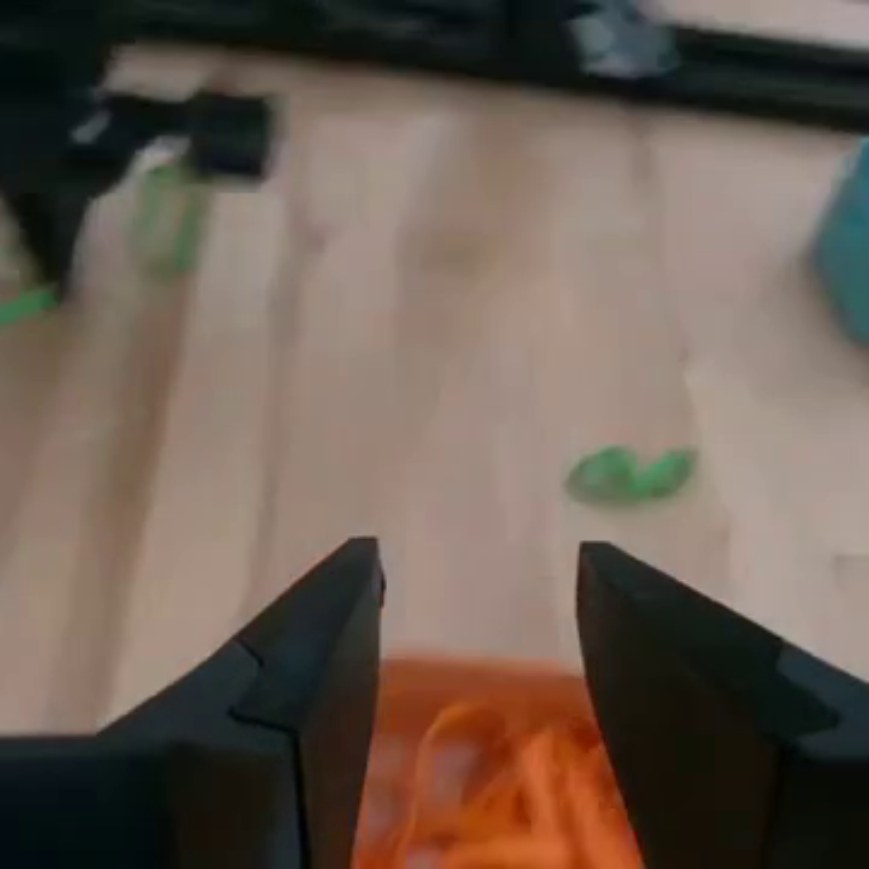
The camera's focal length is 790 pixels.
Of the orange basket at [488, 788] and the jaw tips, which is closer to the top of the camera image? the jaw tips
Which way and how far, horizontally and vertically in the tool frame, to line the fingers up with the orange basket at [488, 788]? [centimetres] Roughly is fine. right 1, then down 13
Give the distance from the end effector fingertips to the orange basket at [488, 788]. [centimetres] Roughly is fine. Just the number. 15
